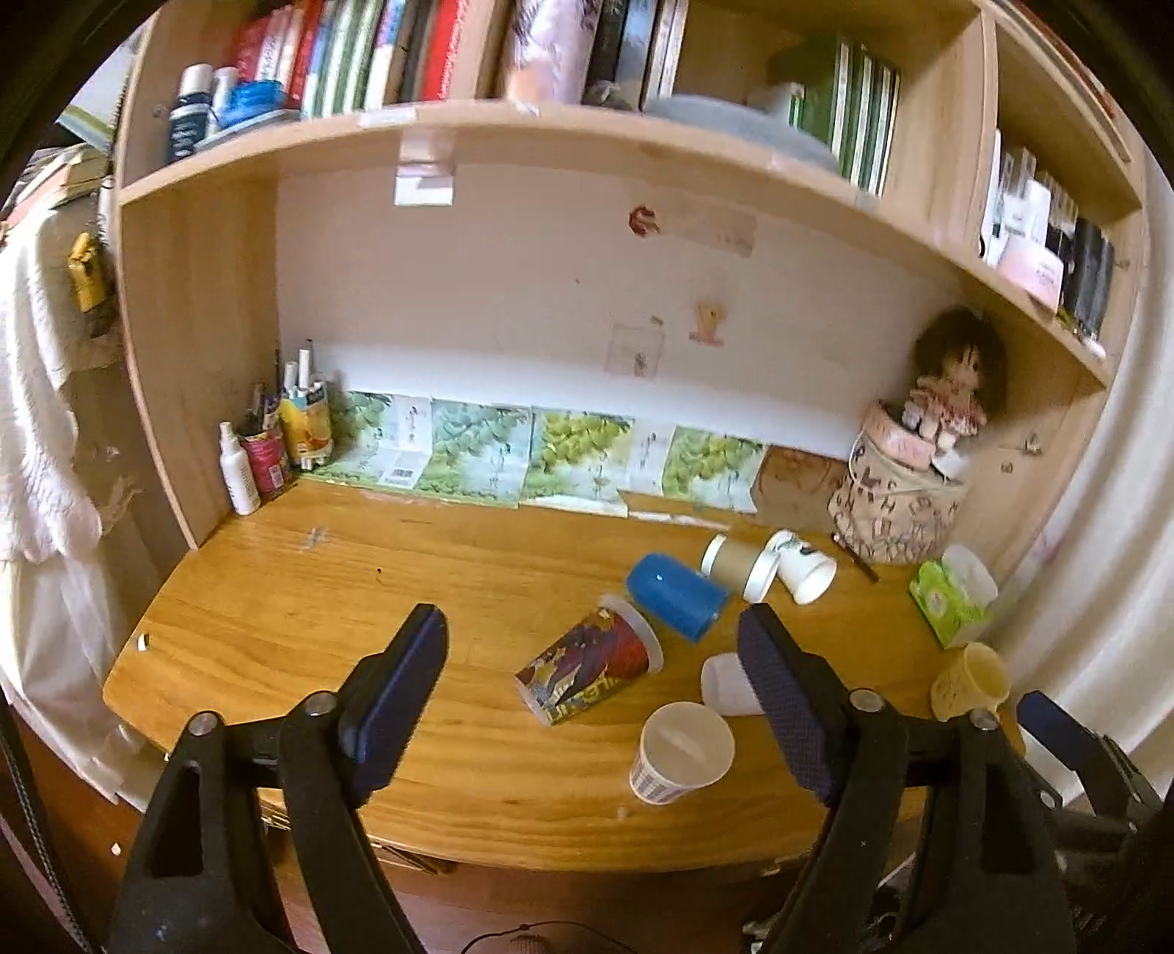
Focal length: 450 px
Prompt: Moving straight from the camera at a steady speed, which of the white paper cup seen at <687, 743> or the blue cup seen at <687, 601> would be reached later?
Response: the blue cup

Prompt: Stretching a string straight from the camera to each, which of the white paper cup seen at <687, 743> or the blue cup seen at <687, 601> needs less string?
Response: the white paper cup

